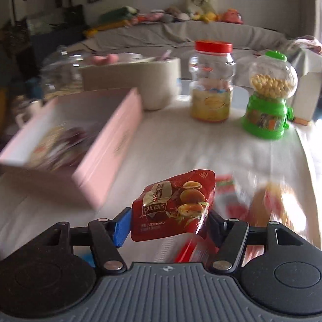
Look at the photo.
1. How far does the camera sit from pixel column 196, row 159? No need to be exact. Answer in a sentence.
The camera depth at pixel column 196, row 159 is 265 millimetres.
2. Depth reading at the grey sofa seen at column 202, row 31? No need to be exact. Answer in a sentence.
From where the picture was taken, the grey sofa seen at column 202, row 31 is about 1524 millimetres away.
3. What is the distance between the camera and pixel column 281, row 153? No need to be exact. Answer in a sentence.
In this image, the depth of pixel column 281, row 153 is roughly 256 millimetres.
4. Guess how far the packets seen at column 277, row 205 is from the lens. No need to be exact. Answer in a sentence.
The estimated depth of the packets seen at column 277, row 205 from the camera is 156 millimetres.
5. Tell me how far into the scene the pink box seen at column 106, row 159 sits, measured from the camera. No need to be exact. Answer in a sentence.
The pink box seen at column 106, row 159 sits 228 millimetres from the camera.
6. I need the actual distance from the packets seen at column 277, row 205 to pixel column 196, row 159, not the on-screen one. No need to be exact. Answer in a sentence.
In the real scene, the packets seen at column 277, row 205 and pixel column 196, row 159 are separated by 136 millimetres, point to point.
7. Estimate the distance from the camera to pixel column 60, row 37. No need to be exact. Answer in a sentence.
Pixel column 60, row 37 sits 1629 millimetres from the camera.
